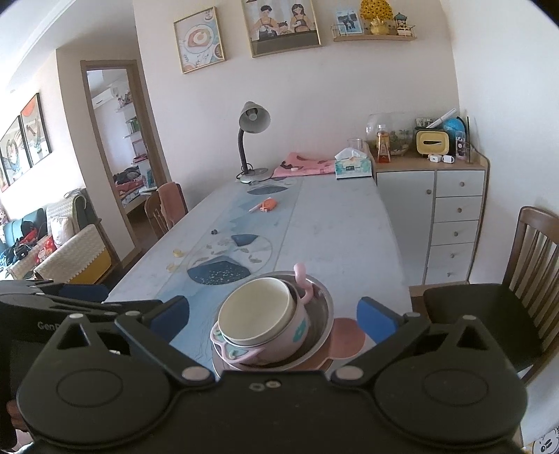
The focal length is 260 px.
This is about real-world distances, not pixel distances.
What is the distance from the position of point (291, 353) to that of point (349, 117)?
130.0cm

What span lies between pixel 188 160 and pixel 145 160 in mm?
2113

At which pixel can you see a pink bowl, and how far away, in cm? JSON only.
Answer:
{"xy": [271, 344], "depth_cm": 30.2}

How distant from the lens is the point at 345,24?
3.085 feet

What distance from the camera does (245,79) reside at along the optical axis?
4.131ft

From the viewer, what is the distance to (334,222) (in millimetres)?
767

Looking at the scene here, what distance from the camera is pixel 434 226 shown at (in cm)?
111.8

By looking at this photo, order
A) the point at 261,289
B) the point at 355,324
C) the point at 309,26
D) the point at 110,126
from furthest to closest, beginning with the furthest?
the point at 110,126
the point at 309,26
the point at 261,289
the point at 355,324

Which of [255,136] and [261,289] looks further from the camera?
[255,136]

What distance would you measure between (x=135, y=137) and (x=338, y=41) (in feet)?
10.163

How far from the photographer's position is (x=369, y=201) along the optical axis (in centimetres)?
84.6

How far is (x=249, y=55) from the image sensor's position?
1179mm

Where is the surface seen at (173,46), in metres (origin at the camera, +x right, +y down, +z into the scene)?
(-0.624, -1.184, 1.195)

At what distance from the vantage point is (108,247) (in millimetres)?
2024

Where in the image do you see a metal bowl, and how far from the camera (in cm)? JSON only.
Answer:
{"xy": [321, 304], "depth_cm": 36.7}

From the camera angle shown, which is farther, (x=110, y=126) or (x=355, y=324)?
(x=110, y=126)

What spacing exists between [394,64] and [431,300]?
1180 millimetres

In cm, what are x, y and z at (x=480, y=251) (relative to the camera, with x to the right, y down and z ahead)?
(111.6, 7.6, 107.4)

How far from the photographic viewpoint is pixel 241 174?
1.356 metres
